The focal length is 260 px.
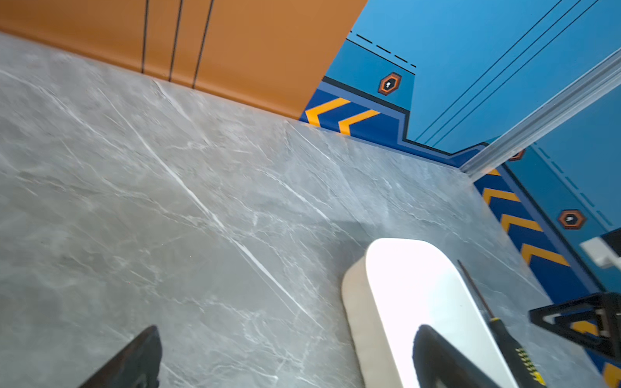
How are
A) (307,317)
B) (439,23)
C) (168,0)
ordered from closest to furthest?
1. (307,317)
2. (168,0)
3. (439,23)

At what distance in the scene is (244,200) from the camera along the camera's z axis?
0.326 m

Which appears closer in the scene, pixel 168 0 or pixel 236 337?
pixel 236 337

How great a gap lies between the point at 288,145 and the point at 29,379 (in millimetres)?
367

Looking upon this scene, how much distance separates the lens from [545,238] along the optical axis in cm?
68.6

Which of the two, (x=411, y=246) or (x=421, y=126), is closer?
(x=411, y=246)

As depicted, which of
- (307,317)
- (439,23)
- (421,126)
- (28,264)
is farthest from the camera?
(421,126)

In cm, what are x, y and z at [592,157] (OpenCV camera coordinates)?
(64.0, -7.6, 64.2)

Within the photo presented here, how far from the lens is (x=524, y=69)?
22.94 inches

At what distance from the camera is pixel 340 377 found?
267 millimetres

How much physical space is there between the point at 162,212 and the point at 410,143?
0.592 meters

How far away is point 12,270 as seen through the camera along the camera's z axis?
0.179m

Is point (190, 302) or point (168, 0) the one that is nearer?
point (190, 302)

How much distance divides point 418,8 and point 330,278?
409 millimetres

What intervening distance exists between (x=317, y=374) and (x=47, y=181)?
0.306 meters

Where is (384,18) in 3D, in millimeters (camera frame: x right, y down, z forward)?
(114, -258, 417)

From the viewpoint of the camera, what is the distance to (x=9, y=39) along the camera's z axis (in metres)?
0.276

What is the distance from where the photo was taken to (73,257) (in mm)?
203

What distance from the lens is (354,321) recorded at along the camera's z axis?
0.295 m

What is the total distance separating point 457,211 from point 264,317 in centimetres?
53.2

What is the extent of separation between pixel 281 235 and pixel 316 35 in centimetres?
29.5

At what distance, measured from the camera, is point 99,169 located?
0.253m

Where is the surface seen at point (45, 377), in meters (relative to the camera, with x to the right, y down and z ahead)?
(-0.177, 0.115, 0.161)
